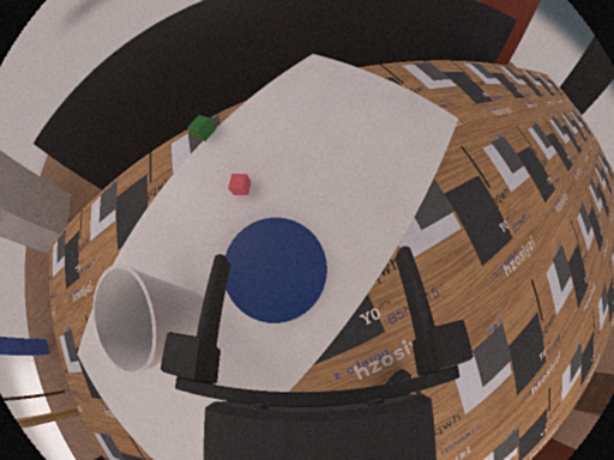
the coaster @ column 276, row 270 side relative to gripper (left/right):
Left
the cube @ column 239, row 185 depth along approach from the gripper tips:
10.6 cm
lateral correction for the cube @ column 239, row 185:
Left
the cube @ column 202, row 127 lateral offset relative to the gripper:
Left by 13.0 cm
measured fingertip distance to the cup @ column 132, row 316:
17.1 cm
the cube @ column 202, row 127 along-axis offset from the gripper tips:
18.5 cm
